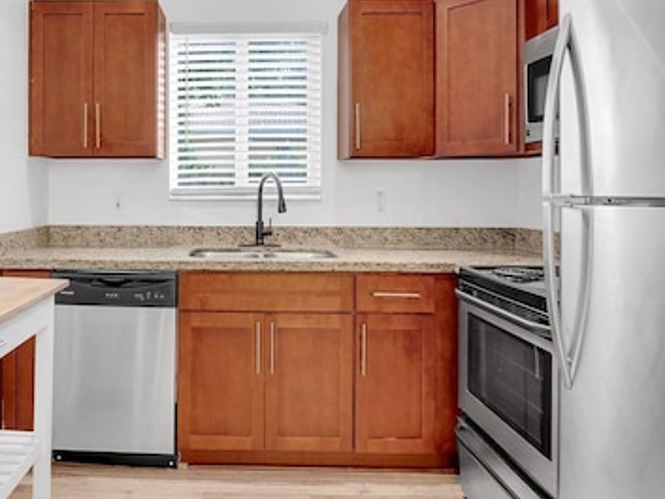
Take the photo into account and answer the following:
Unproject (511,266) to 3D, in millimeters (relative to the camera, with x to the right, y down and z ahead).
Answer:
(749, 55, 2732)

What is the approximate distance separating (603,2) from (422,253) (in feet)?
6.34

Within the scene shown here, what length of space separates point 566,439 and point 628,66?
0.92 meters

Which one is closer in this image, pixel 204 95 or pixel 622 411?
pixel 622 411

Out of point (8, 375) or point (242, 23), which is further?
point (242, 23)

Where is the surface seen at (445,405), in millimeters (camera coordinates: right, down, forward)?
(482, 687, 2878)

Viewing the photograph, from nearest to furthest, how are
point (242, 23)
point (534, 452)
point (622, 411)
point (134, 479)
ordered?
point (622, 411)
point (534, 452)
point (134, 479)
point (242, 23)

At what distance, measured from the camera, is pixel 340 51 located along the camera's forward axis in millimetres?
3249

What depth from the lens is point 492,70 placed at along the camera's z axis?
281 cm

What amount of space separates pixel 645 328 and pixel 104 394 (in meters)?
2.18

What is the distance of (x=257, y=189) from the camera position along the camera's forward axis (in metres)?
3.34

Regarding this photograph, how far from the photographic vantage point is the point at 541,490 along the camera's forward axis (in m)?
2.13

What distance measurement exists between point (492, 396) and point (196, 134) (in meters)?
2.00

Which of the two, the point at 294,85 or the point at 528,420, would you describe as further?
the point at 294,85

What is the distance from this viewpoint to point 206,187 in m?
3.31

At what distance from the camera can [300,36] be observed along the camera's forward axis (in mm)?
3295

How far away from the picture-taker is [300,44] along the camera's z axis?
10.9 feet

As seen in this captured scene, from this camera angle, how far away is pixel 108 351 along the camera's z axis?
262 centimetres

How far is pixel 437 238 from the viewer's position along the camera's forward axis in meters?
3.46

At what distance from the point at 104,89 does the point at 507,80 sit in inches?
77.4

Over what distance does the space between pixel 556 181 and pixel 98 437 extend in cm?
220

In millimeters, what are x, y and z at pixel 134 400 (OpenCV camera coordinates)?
(-915, 687, 2666)

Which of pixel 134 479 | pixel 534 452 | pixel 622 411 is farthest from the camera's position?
pixel 134 479
